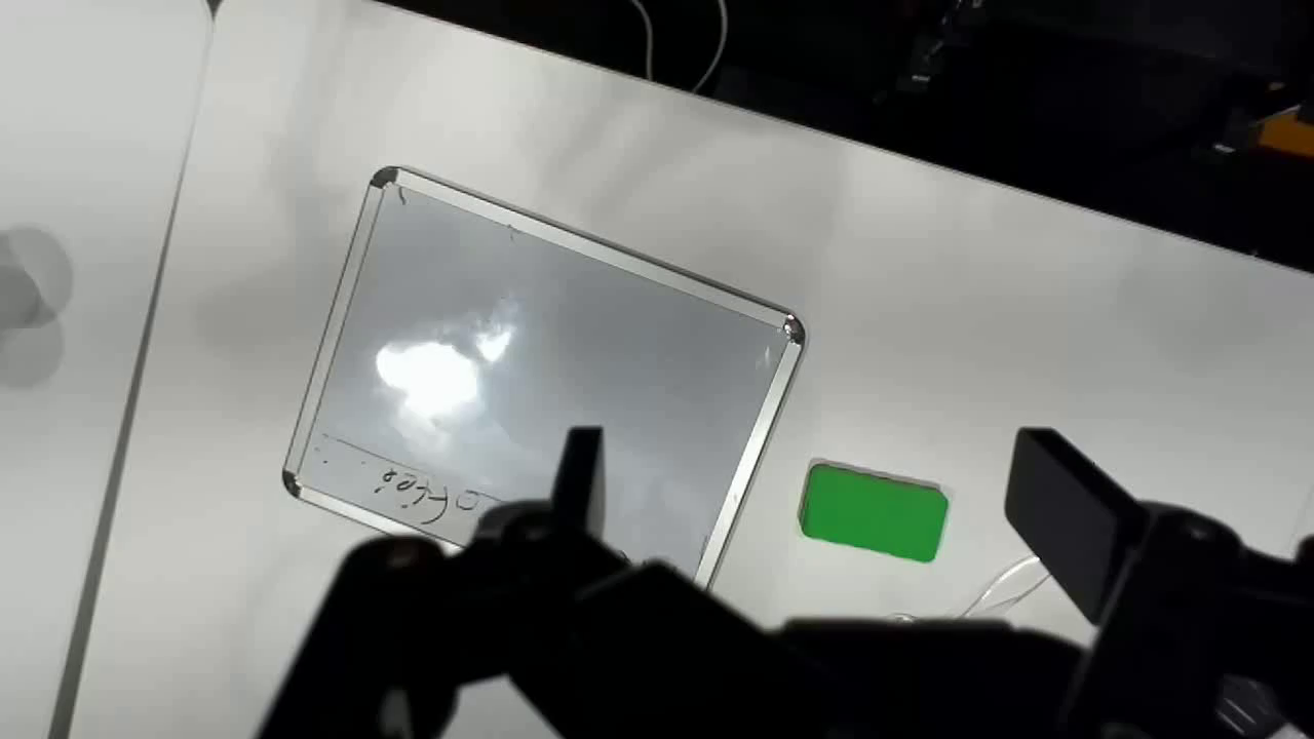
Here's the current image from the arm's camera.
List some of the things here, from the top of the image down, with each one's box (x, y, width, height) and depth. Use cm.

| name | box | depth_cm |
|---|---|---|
| small whiteboard | [283, 167, 521, 417] | 59.5 |
| green whiteboard eraser | [800, 462, 149, 100] | 57.1 |

